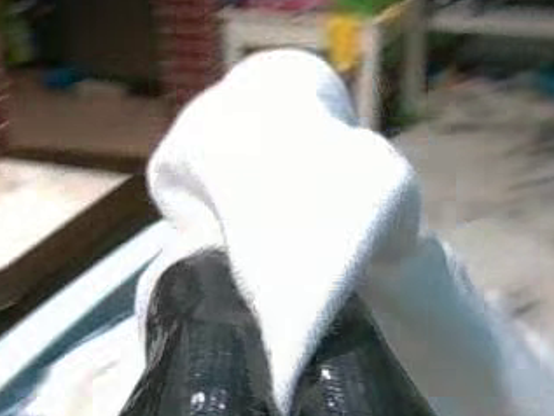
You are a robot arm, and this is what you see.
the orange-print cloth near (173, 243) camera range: Can't see any orange-print cloth.
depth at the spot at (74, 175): 0.97 m.
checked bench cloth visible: No.
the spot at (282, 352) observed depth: 0.07 m.
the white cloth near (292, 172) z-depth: 0.09 m.
